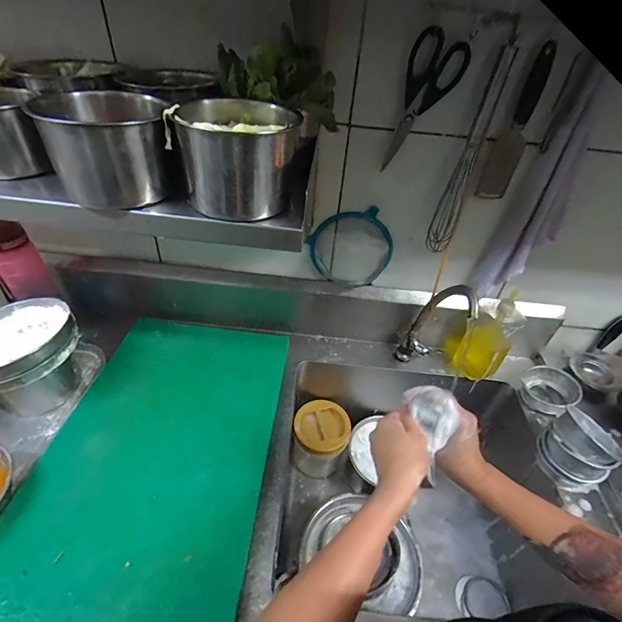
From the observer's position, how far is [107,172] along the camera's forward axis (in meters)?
0.437

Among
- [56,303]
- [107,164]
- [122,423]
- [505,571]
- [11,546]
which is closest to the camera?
[107,164]

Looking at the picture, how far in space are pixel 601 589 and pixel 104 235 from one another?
99.7cm

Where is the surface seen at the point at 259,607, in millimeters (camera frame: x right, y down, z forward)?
(-72, 416, 509)

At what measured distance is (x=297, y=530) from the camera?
0.851 meters

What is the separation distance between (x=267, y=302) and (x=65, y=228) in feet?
1.562

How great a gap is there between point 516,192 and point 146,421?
871 mm

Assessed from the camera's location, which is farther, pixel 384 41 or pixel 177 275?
pixel 177 275

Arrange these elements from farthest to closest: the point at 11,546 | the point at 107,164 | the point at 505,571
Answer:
1. the point at 505,571
2. the point at 11,546
3. the point at 107,164

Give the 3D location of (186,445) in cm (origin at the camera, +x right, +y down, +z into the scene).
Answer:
(-21.9, 23.7, 63.8)

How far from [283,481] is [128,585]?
0.856ft

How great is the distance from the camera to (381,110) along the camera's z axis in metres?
0.630

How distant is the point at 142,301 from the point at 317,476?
627 millimetres

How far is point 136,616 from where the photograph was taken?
47.4 cm

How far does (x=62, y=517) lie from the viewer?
0.546 meters

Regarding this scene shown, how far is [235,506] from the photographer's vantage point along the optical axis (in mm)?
583

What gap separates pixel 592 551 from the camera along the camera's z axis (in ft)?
1.257

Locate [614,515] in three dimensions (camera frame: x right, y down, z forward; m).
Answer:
(0.531, 0.357, 0.634)

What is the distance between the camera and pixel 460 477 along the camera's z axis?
463 millimetres

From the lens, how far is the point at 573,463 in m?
0.622

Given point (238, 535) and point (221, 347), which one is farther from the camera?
point (221, 347)

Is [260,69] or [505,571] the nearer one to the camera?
[260,69]

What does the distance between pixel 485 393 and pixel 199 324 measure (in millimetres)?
720
